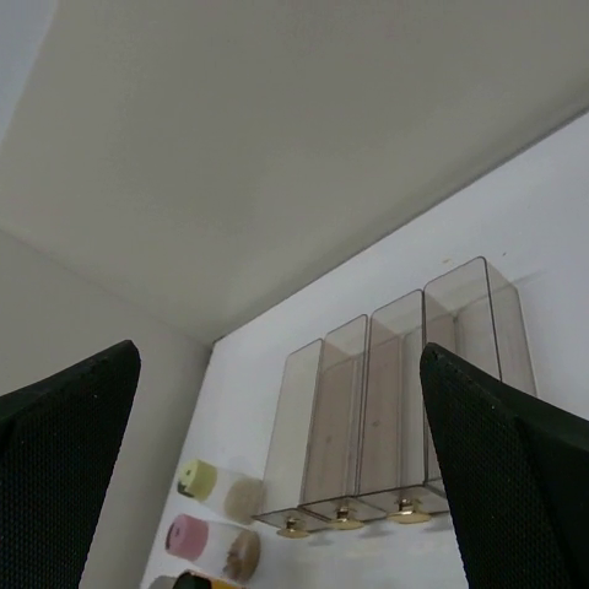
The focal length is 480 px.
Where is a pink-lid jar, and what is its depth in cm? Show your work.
Pixel: (225, 549)
Edges: (168, 531), (258, 561)
Size in pixels = sqrt((258 - 168)^2 + (561 - 531)^2) = 95 px
Actual size ≈ 12.0 cm
Depth = focal length * actual size / size in pixels = 480 * 12.0 / 95 = 60.6 cm
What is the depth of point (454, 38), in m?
0.55
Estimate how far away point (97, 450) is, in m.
0.12
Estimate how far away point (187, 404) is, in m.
1.05
